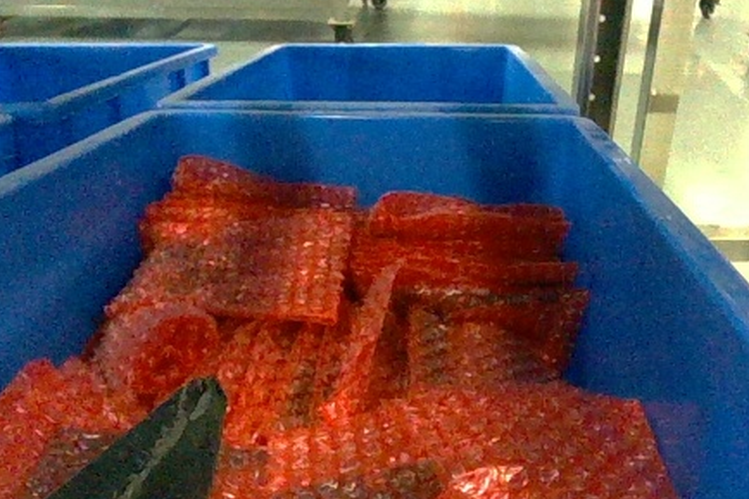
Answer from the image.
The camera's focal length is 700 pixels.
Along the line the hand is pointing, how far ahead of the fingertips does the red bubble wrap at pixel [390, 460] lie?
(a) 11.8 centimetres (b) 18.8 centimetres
a
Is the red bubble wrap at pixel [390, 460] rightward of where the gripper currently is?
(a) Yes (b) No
b
